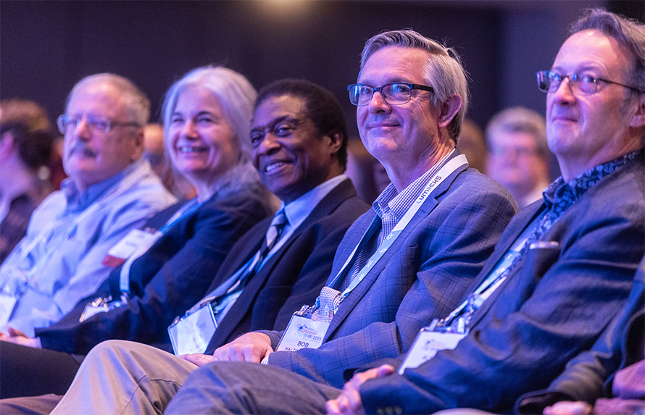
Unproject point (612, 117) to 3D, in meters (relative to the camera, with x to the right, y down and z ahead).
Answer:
(0.72, -0.22, 3.17)

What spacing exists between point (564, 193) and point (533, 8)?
9.92 meters

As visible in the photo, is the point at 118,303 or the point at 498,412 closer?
the point at 498,412

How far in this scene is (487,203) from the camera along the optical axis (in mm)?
3703

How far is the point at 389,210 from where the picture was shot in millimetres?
4187

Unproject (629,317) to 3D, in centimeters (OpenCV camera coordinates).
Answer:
(64, 23, 267)

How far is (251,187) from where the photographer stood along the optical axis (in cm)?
627

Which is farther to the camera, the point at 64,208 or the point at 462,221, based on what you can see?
the point at 64,208

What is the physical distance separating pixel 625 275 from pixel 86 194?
17.3 ft

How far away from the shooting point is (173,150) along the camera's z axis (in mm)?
6715

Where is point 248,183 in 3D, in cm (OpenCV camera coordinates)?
(-36, -12, 629)

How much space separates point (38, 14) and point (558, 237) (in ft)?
33.2

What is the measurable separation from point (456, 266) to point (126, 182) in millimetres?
4283

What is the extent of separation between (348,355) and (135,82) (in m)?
9.47

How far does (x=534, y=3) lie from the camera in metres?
12.8

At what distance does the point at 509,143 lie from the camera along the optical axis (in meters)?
8.78

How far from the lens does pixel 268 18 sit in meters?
13.2

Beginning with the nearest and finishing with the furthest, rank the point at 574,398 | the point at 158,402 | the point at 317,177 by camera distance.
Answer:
the point at 574,398
the point at 158,402
the point at 317,177

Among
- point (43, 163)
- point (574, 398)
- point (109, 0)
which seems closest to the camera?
point (574, 398)

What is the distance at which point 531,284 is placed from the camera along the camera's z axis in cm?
293

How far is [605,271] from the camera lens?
2.77 meters

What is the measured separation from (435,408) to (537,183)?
19.2 feet

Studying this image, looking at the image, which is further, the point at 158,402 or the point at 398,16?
the point at 398,16
